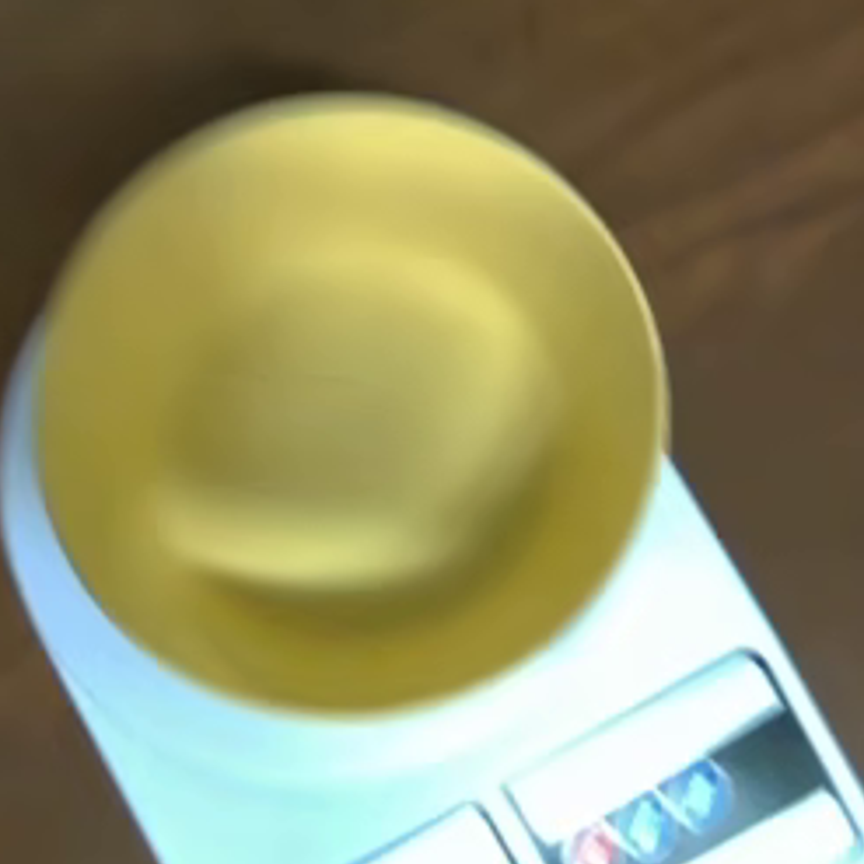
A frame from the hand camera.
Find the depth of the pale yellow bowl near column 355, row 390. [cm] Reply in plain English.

Along the camera's viewing axis, the pale yellow bowl near column 355, row 390 is 25.0 cm out.

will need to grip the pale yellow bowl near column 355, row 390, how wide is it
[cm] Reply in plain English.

The estimated width of the pale yellow bowl near column 355, row 390 is 11.7 cm.

